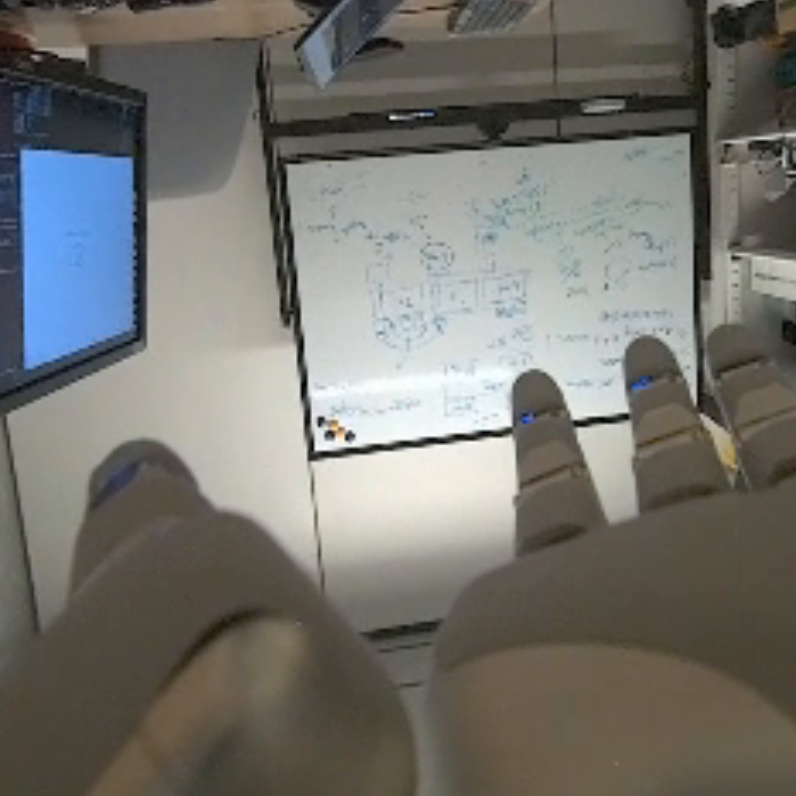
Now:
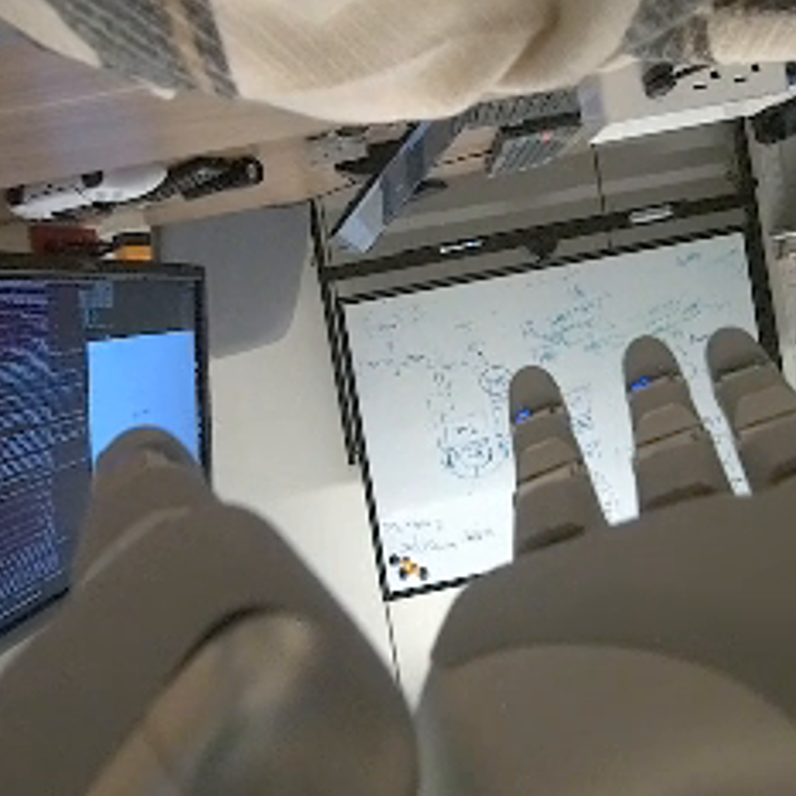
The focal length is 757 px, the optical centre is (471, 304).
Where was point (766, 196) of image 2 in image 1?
[717, 100]
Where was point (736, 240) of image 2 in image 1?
[682, 141]
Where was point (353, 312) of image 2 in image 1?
[295, 173]
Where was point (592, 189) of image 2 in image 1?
[548, 74]
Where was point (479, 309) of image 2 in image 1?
[425, 182]
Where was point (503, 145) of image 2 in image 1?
out of view
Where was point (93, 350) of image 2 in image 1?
[27, 158]
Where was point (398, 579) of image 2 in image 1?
[324, 440]
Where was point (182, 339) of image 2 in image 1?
[120, 166]
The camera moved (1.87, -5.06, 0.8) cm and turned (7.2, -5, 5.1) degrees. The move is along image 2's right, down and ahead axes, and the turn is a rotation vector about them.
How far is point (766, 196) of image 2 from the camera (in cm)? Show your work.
Match in image 1: (717, 100)
Lens distortion: small, but non-square pixels can throw off triangulation
Depth by eye ≈ 214.6 cm
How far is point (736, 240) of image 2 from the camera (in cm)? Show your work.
Match in image 1: (682, 141)
Lens distortion: small, but non-square pixels can throw off triangulation
Depth by eye ≈ 210.7 cm
